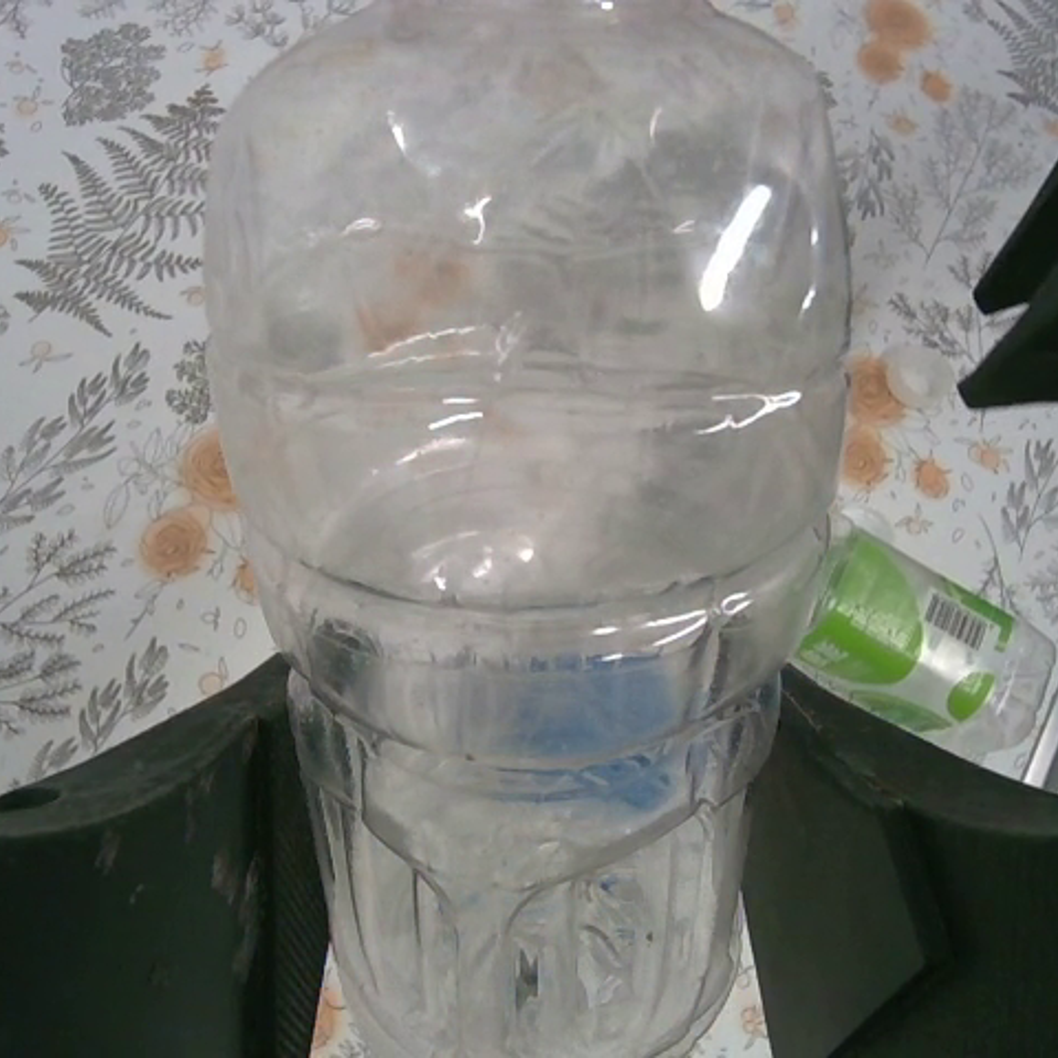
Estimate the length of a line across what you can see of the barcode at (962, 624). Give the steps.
Real span ~ 2.6 cm
Edges: (929, 605), (985, 637)
Span in the image = sqrt((985 - 929)**2 + (637 - 605)**2) = 64 px
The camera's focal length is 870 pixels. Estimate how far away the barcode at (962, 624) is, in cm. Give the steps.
Distance = focal length * real span / span in the image = 870 * 2.6 / 64 = 35.3 cm
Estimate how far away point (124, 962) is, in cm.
6.9
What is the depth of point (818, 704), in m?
0.103
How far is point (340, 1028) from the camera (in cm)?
32.2
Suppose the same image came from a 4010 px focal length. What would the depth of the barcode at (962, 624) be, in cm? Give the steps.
Distance = focal length * real span / span in the image = 4010 * 2.6 / 64 = 162.9 cm
